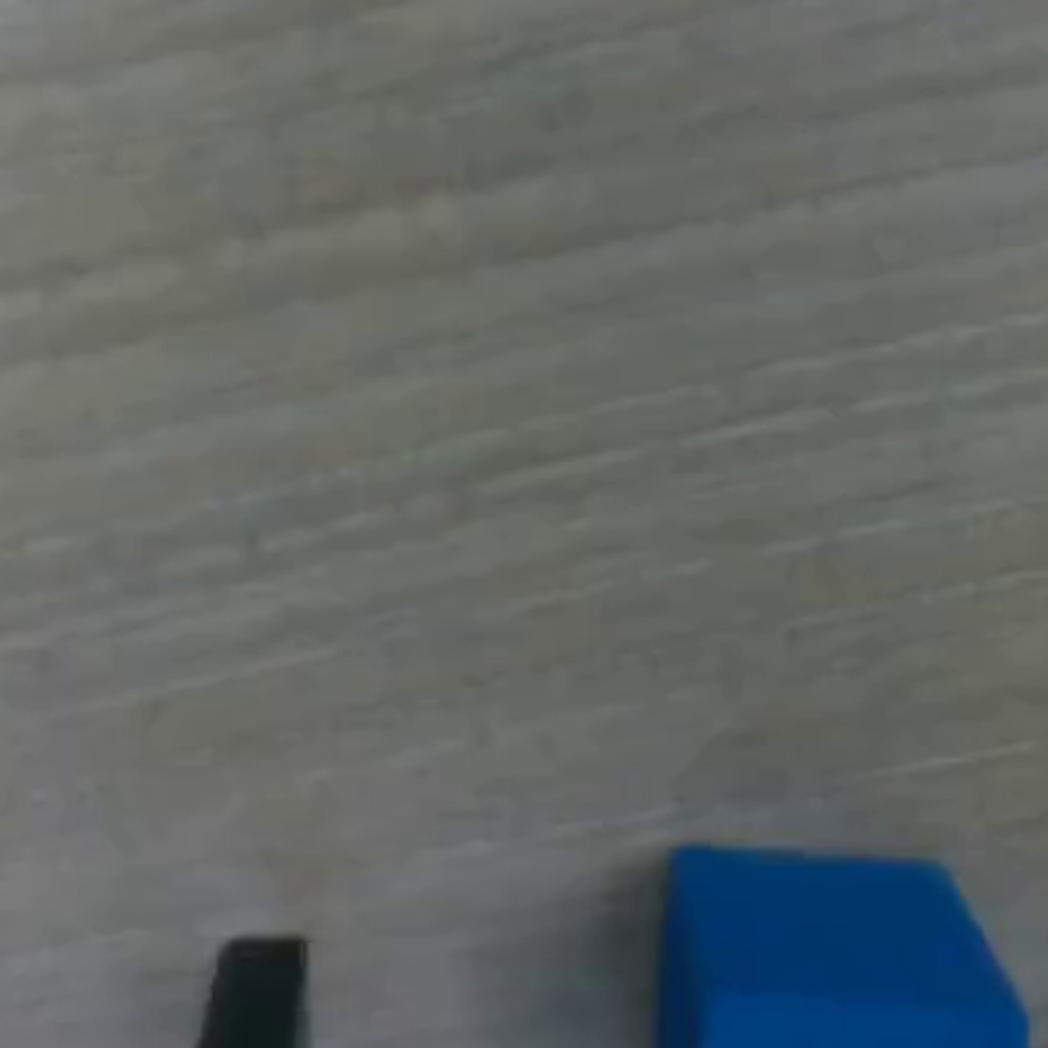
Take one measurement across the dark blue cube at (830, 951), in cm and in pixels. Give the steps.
True span ≈ 2.7 cm
Edges: (664, 951), (989, 951)
Apparent span = 989 - 664 = 325 px
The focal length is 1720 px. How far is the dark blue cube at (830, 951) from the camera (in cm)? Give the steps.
Distance from the camera = focal length · true span / apparent span = 1720 · 2.7 / 325 = 14.3 cm
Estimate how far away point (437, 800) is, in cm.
16.0
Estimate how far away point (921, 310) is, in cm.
15.3
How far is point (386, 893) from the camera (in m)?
0.161
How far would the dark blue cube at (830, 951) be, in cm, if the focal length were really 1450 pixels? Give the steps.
Distance from the camera = focal length · true span / apparent span = 1450 · 2.7 / 325 = 12.0 cm
